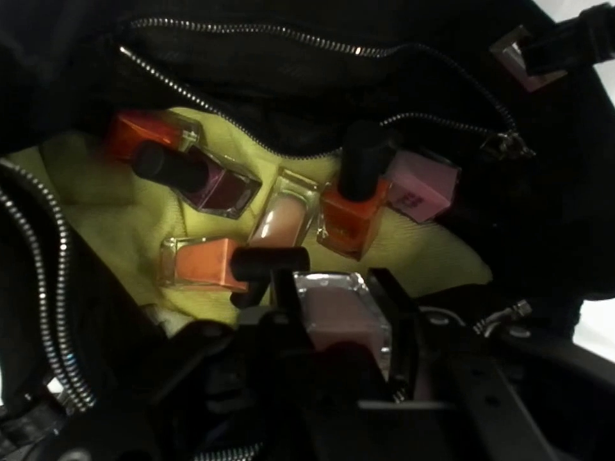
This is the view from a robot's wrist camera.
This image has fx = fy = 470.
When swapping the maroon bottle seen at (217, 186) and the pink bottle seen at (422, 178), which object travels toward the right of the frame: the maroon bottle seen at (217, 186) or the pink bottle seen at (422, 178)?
the maroon bottle
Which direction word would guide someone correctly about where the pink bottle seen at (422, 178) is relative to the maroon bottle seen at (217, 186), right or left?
right
